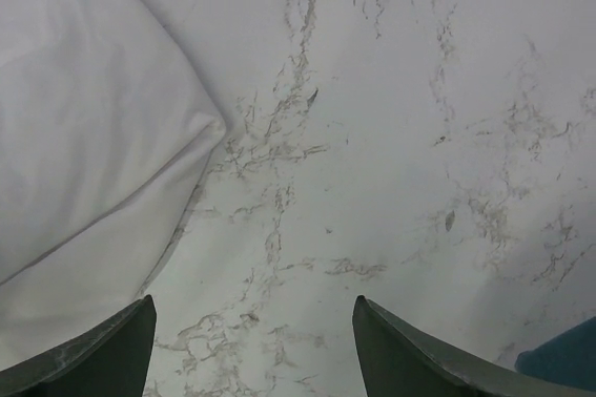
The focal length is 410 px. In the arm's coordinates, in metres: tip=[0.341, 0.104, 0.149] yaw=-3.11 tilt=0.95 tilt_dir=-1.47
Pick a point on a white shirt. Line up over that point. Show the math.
White shirt: pixel (49, 138)
Going straight down, the gripper lands at: (274, 298)
Error right in the image ≈ -0.169 m
Error up in the image ≈ 0.122 m
Image right, in the arm's axes = (cos(yaw), sin(yaw)) = (cos(-3.11), sin(-3.11)) = (-1.000, -0.032)
Image up, in the arm's axes = (-sin(yaw), cos(yaw)) = (0.032, -1.000)
Move = error right * image right + error up * image up = -0.169 * (-1.000, -0.032) + 0.122 * (0.032, -1.000) = (0.173, -0.117) m
Goal = tip + move = (0.341, 0.104) + (0.173, -0.117) = (0.514, -0.013) m
Distance to move = sqrt(0.173^2 + (-0.117)^2) = 0.209 m
Lined up already (within 0.02 m)? 0.209 >= 0.02, so no
